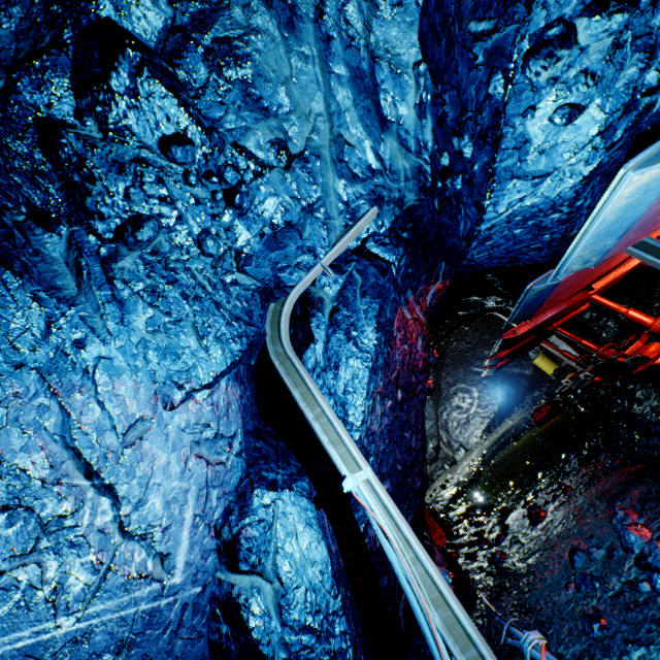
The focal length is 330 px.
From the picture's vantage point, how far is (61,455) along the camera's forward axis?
5.72ft

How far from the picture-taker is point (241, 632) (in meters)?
2.14

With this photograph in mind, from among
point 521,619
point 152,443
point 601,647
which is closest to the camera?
point 152,443

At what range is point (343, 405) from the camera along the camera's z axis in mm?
3105

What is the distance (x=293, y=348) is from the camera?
131 inches

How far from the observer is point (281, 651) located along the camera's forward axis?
2160 millimetres

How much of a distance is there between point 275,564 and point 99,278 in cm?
229

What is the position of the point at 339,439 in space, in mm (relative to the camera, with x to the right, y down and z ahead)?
(82, 916, 2752)

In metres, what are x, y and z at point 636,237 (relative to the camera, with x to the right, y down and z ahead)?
(2.87, -0.86, 3.09)

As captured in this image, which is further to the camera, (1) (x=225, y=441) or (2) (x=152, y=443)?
(1) (x=225, y=441)

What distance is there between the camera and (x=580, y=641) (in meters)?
2.59

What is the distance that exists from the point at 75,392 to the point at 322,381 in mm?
1894

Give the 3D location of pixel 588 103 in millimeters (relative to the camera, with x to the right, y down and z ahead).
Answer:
(1427, -1251, 1823)

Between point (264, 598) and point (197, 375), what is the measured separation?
1.61 metres

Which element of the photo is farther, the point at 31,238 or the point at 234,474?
the point at 234,474

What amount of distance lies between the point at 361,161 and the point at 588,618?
162 inches

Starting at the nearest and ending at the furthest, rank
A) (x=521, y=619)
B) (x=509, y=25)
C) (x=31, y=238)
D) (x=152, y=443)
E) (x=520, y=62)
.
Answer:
(x=509, y=25) → (x=520, y=62) → (x=31, y=238) → (x=152, y=443) → (x=521, y=619)

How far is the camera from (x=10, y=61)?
1574 mm

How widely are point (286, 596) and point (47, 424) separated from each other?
1.88 m

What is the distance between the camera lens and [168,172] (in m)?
2.09

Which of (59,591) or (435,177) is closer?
(59,591)

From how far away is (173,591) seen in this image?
204 cm

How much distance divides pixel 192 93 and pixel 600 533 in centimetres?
541
